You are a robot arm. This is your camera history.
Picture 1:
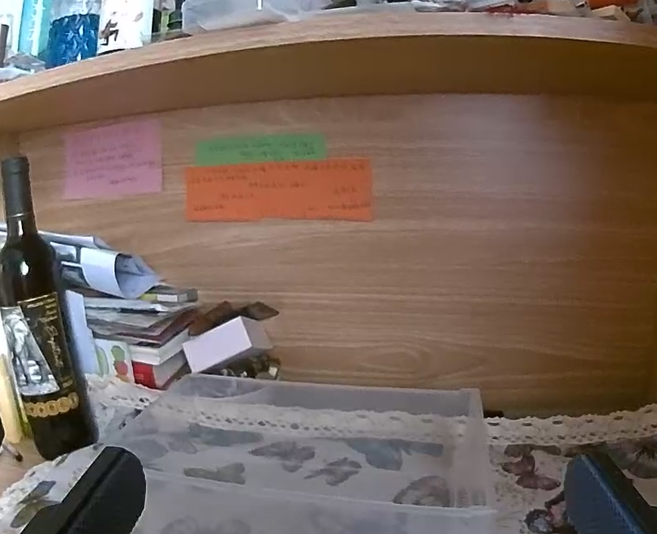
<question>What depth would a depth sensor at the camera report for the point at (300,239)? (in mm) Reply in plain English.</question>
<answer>525 millimetres, roughly.</answer>
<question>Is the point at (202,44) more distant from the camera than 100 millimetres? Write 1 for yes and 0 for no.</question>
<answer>1</answer>
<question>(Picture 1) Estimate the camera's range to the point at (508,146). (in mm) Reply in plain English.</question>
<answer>464 millimetres from the camera.</answer>
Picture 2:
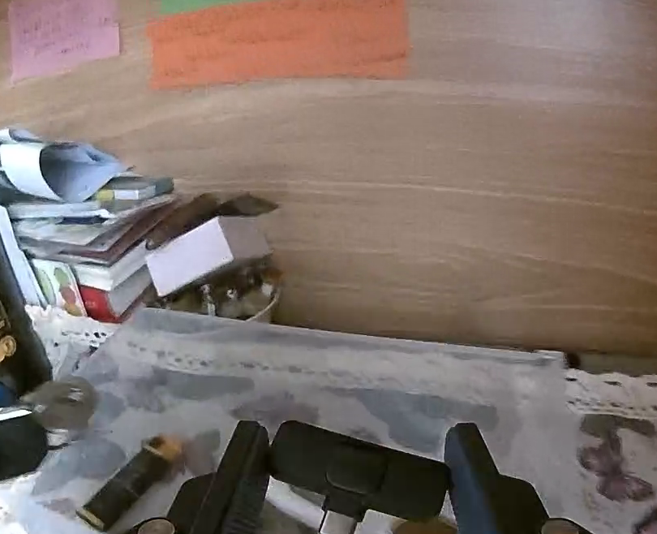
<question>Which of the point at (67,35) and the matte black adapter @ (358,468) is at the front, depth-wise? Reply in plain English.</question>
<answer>Should be the matte black adapter @ (358,468).</answer>
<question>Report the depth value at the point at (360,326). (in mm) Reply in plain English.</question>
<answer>419 millimetres from the camera.</answer>
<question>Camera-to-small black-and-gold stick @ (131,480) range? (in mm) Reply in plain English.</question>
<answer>It's roughly 254 millimetres from the lens.</answer>
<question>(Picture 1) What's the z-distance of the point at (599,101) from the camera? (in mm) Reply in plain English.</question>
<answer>The camera is 432 millimetres from the point at (599,101).</answer>
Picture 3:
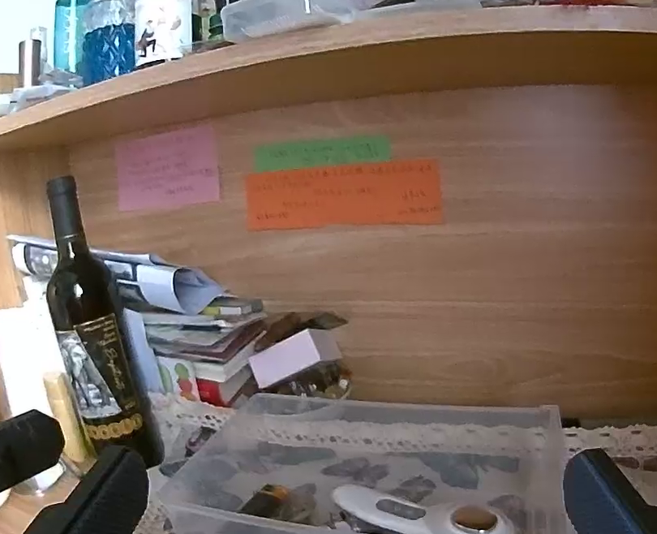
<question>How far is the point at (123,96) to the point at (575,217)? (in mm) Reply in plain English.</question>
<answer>I'd say 394 millimetres.</answer>
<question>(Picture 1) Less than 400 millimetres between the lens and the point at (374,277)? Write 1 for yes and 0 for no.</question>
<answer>0</answer>
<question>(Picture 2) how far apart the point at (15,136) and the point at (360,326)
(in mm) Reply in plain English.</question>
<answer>Roughly 312 millimetres in a straight line.</answer>
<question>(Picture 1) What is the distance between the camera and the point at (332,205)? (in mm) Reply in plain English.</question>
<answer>Depth: 512 millimetres.</answer>
